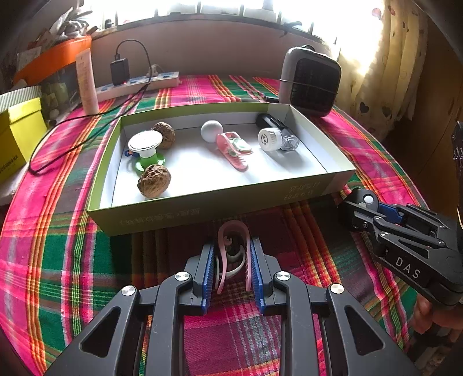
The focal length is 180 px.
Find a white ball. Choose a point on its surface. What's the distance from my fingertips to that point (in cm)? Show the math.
Where the fingertips would meet: at (230, 242), depth ≈ 13.1 cm
White ball: at (212, 130), depth ≈ 19.1 cm
Forward = object depth - fingertip depth = 19.1 - 13.1 = 6.0 cm
Right of the fingertips ≈ -2.1 cm
Down from the fingertips ≈ -10.9 cm
Total distance = √(forward² + right² + down²) = √(6.0² + (-2.1)² + (-10.9)²) = 12.6 cm
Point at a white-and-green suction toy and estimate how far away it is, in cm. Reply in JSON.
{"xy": [145, 147], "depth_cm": 14.2}
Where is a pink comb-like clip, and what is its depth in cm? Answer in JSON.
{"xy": [234, 150], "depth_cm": 17.0}
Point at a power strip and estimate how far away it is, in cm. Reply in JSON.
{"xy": [139, 85], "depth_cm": 31.6}
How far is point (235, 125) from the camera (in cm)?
23.7
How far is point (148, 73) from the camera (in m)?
0.335
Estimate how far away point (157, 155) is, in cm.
17.6
